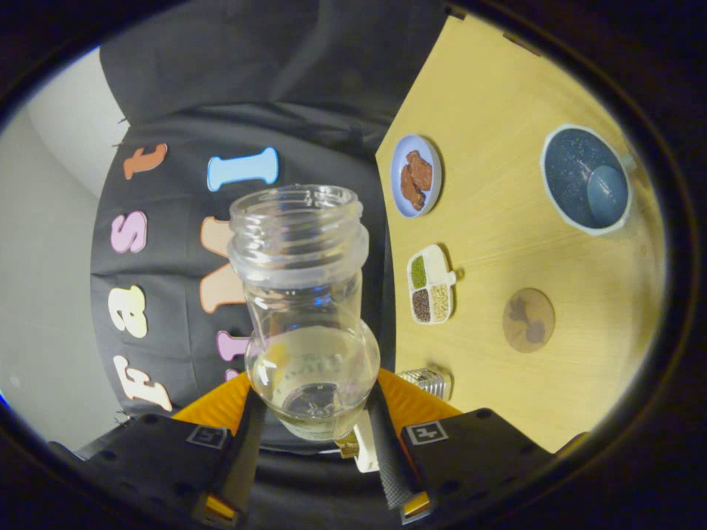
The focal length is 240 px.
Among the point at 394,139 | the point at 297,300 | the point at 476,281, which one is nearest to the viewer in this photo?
the point at 297,300

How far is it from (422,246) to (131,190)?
3.821 ft

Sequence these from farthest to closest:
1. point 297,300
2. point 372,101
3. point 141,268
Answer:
point 372,101
point 141,268
point 297,300

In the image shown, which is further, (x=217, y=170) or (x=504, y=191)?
(x=217, y=170)

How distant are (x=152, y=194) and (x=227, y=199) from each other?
37.7 cm

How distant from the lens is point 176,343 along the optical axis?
0.635 metres

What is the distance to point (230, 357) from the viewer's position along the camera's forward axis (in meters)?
0.654

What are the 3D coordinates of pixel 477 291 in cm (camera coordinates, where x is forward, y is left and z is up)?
(31.3, -17.9, -4.2)

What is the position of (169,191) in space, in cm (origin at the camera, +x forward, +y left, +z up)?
(69.7, 69.7, 34.6)

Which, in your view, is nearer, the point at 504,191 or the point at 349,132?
the point at 504,191

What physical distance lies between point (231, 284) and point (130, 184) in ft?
2.572

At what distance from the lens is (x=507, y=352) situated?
237mm

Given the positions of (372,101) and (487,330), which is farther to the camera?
(372,101)

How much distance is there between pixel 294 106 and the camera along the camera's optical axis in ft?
2.530

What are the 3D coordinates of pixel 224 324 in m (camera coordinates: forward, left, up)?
(0.666, 0.406, -0.219)

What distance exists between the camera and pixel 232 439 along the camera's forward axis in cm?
5.7

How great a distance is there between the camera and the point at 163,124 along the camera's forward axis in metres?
0.690

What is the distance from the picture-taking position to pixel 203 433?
0.052m

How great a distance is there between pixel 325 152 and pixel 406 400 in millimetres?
861

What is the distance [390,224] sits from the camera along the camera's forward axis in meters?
0.618

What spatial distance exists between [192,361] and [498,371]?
2.850 feet

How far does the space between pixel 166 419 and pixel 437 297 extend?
40.0cm

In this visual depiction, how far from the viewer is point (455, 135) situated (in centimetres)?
32.8
